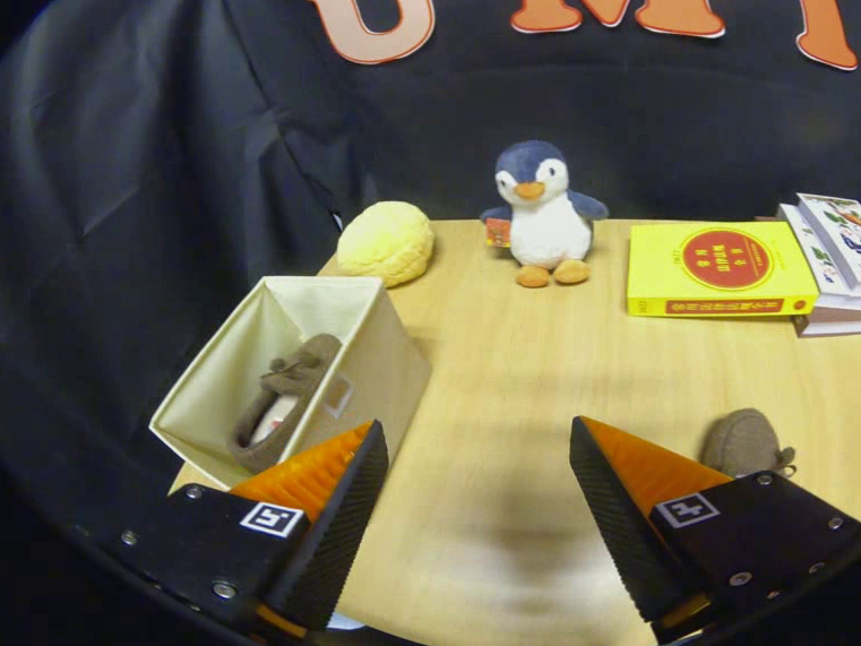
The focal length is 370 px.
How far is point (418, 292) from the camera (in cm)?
57.6
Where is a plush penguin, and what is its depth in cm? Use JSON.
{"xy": [548, 214], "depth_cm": 48.5}
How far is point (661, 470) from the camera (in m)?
0.09
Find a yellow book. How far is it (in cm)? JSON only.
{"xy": [714, 268], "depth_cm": 40.8}
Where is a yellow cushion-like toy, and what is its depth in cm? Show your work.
Position in the image: (387, 240)
Opposite edges: (344, 229), (431, 254)
Apparent size = √((431 − 344)² + (254 − 229)²) = 91 px
Actual size ≈ 14.5 cm
Distance from the camera = focal length × actual size ÷ apparent size = 370 × 14.5 ÷ 91 = 59.0 cm
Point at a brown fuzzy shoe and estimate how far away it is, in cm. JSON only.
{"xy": [743, 451], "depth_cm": 22.2}
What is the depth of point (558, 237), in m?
0.49
